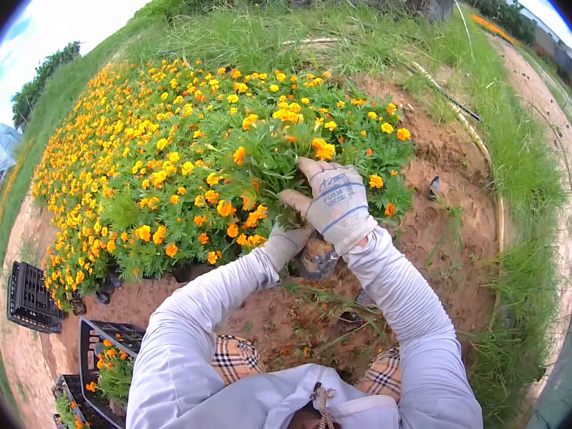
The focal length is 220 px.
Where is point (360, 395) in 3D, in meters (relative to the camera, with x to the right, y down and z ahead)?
(0.113, 0.274, 0.236)

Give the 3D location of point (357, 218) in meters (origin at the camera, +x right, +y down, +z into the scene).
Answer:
(0.087, 0.005, 0.259)

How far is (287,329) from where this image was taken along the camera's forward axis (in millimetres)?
635

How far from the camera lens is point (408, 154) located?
53.6cm

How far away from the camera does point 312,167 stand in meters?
0.276

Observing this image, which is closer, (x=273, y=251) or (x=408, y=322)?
(x=408, y=322)

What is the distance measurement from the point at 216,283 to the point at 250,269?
6.1 centimetres

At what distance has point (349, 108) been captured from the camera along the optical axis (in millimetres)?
643

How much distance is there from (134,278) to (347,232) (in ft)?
3.157

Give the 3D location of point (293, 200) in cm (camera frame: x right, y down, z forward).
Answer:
(1.1, -1.9, 30.1)

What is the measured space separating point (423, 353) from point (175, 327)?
13.48 inches

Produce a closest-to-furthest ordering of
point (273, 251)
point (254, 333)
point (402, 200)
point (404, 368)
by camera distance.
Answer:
point (404, 368) < point (273, 251) < point (402, 200) < point (254, 333)

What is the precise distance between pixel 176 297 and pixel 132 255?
36.2 centimetres

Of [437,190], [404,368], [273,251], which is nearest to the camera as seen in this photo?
[404,368]

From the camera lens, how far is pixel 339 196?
10.14 inches

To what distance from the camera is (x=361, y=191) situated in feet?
0.908

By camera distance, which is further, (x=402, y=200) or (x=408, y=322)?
(x=402, y=200)

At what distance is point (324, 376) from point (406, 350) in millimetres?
130

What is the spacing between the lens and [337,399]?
21.4 centimetres

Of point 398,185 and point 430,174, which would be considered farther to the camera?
point 430,174

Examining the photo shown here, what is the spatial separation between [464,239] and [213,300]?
35.47 inches

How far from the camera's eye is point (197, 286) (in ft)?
1.029

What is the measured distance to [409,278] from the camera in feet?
0.823
